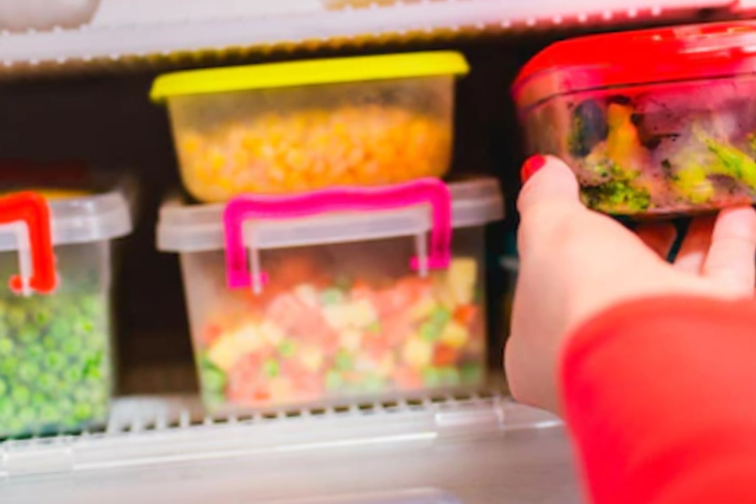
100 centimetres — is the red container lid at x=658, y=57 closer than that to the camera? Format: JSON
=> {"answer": true}
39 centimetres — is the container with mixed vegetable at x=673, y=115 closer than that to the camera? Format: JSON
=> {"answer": false}
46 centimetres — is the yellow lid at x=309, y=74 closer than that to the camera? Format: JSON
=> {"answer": false}
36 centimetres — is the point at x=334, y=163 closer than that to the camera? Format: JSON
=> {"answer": false}
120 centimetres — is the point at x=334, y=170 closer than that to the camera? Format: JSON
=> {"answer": true}
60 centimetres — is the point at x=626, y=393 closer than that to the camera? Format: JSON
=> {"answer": true}
